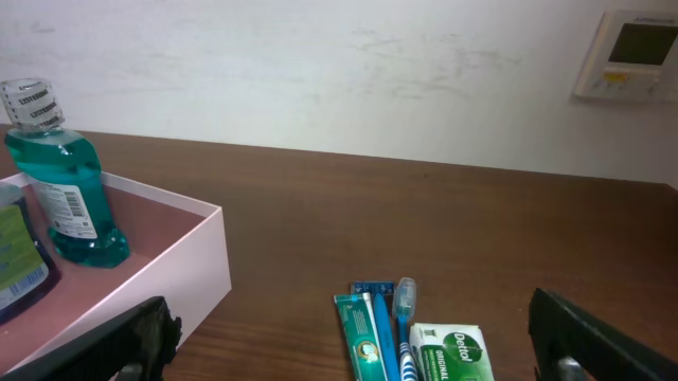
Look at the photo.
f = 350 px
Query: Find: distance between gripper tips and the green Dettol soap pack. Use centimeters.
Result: From the end effector fingertips to the green Dettol soap pack it is 19.4 cm.
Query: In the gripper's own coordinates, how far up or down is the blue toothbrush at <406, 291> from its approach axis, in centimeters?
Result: The up/down move of the end effector in its own frame that lines it up with the blue toothbrush at <406, 291> is 13.9 cm down.
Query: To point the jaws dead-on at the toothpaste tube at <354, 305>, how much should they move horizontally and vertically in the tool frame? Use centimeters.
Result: To center the toothpaste tube at <354, 305> on the tool axis, the gripper moves 1.5 cm right and 15.0 cm down.
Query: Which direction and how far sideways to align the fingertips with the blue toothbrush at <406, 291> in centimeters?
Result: In the left-right direction, the blue toothbrush at <406, 291> is displaced from the claw by 6.2 cm right.
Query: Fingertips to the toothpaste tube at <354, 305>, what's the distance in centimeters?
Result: Distance from the fingertips to the toothpaste tube at <354, 305>: 22.2 cm.
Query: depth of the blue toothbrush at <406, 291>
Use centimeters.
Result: The range from the camera to the blue toothbrush at <406, 291> is 30.6 cm.
